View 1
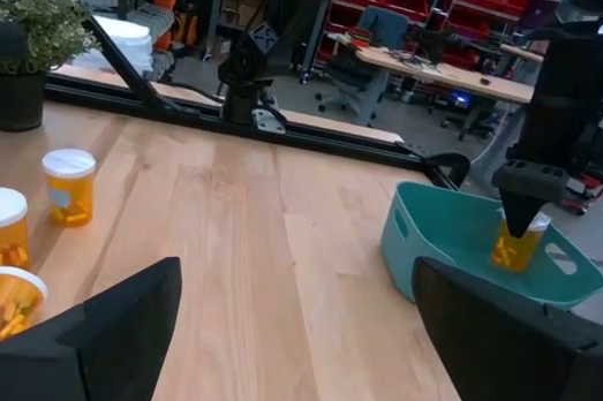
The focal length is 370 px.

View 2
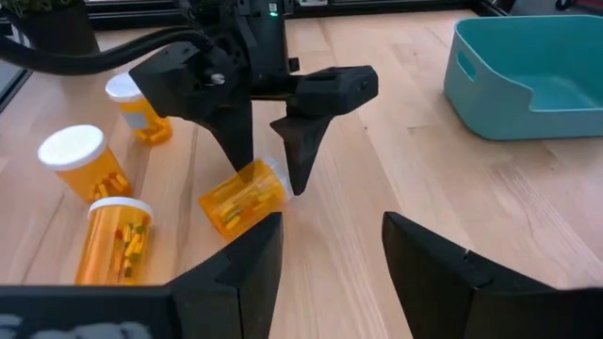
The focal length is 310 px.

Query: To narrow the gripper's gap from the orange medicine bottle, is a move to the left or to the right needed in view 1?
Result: Left
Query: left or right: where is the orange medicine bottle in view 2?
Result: Left
